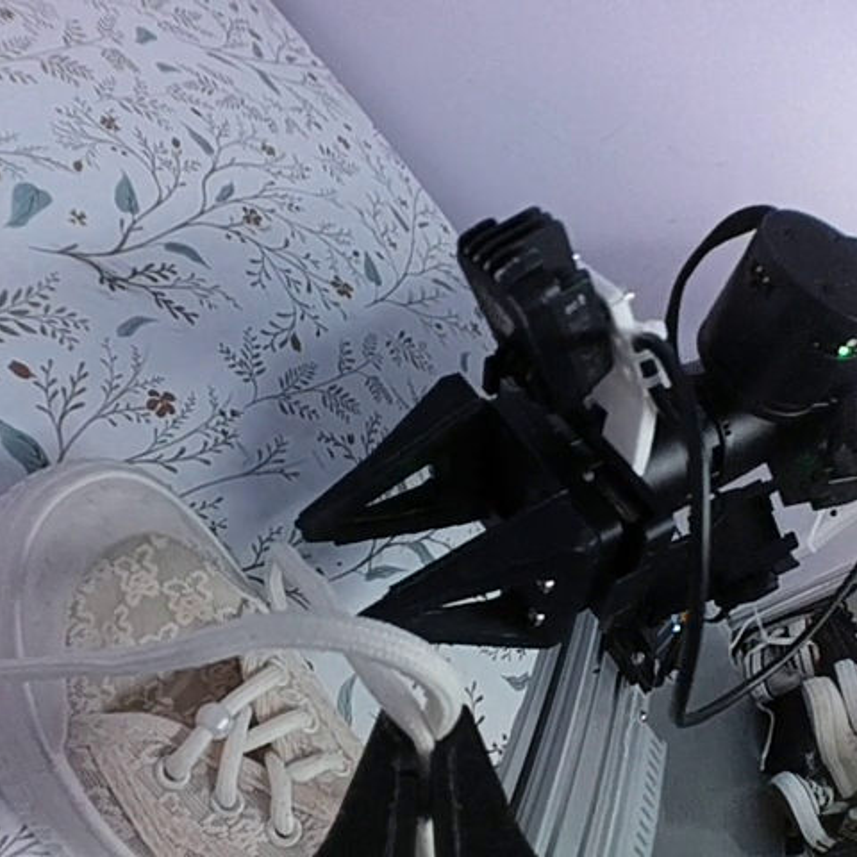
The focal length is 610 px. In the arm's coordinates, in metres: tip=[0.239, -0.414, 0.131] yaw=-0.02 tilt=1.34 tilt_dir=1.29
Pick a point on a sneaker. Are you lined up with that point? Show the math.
Sneaker: at (227, 757)
Going straight down, the gripper lands at: (220, 766)
Error right in the picture: about 0.002 m
Error up in the picture: about 0.003 m
Picture right, in the arm's axes = (cos(yaw), sin(yaw)) = (cos(-0.02), sin(-0.02)) = (1.000, -0.020)
Picture up, in the arm's axes = (-sin(yaw), cos(yaw)) = (0.020, 1.000)
Move = error right * picture right + error up * picture up = 0.002 * (1.000, -0.020) + 0.003 * (0.020, 1.000) = (0.002, 0.003) m
Target = tip + move = (0.239, -0.414) + (0.002, 0.003) = (0.241, -0.411) m
Distance to move = sqrt(0.002^2 + 0.003^2) = 0.004 m
Lined up (within 0.02 m)? 0.004 < 0.02, so yes
